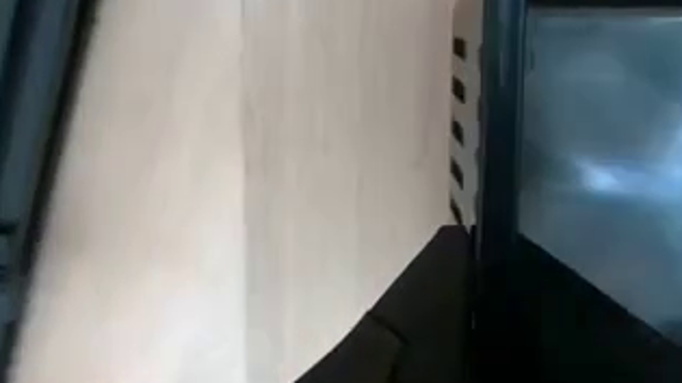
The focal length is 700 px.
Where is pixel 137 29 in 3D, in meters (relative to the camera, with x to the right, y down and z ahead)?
(-0.059, -0.048, 0.209)

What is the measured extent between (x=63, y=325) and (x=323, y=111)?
12.8cm

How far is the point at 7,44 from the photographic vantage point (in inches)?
7.74

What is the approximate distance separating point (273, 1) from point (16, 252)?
0.112 m

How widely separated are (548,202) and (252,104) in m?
0.072

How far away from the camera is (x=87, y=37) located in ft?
0.693

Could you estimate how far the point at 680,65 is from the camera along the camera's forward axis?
0.148 meters

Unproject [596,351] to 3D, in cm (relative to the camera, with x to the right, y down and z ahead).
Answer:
(2.4, 1.5, 6.6)

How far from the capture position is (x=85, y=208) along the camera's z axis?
0.745 ft

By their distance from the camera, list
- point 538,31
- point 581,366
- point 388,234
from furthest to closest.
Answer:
point 388,234, point 538,31, point 581,366

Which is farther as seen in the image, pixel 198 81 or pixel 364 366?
pixel 198 81

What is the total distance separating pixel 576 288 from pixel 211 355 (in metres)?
0.176

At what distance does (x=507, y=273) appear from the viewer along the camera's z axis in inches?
3.34

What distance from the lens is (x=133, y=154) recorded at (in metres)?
0.221

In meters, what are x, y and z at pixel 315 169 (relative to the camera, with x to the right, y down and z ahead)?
(-0.006, -0.005, 0.172)

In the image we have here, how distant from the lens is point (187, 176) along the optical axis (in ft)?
0.724

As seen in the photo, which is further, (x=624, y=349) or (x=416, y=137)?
(x=416, y=137)

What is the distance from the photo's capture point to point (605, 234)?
158mm

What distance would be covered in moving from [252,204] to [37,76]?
0.075 m

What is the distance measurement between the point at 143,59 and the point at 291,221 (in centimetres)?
7.4

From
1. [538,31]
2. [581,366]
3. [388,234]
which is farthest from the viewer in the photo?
[388,234]

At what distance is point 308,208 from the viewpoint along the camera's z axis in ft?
0.577

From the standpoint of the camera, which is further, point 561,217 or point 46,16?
point 46,16
